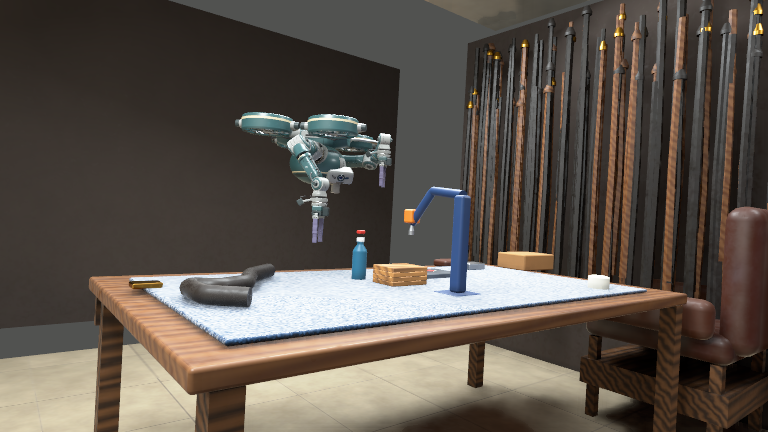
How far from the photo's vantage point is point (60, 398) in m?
2.585

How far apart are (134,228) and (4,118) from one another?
1.282 meters

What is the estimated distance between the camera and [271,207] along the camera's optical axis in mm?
5251

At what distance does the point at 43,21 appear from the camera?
3.949 metres

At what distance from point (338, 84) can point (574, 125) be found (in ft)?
9.784

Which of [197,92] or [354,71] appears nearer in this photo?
[197,92]

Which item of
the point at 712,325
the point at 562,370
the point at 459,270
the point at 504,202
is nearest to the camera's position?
the point at 459,270

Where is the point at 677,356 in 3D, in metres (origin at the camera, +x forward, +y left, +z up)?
(2.225, -1.342, -0.643)

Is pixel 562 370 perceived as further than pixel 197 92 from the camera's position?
No

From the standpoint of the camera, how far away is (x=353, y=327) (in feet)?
3.929

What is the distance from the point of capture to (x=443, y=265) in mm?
2803

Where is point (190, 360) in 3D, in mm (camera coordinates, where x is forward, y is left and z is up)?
(913, 363, -271)

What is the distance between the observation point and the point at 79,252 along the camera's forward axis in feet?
13.666

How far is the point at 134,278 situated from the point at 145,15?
3.610m

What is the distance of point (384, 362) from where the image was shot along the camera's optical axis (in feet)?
11.544

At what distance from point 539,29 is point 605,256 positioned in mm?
1922

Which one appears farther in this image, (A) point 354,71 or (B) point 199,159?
(A) point 354,71

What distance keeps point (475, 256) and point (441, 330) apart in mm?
2915

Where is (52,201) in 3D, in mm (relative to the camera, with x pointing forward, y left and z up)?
(4033, 2748, 120)

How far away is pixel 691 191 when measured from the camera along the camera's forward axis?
2.827 meters

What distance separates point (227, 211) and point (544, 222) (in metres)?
3.096

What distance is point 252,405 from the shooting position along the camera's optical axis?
263.1cm

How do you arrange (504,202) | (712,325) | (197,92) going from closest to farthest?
1. (712,325)
2. (504,202)
3. (197,92)
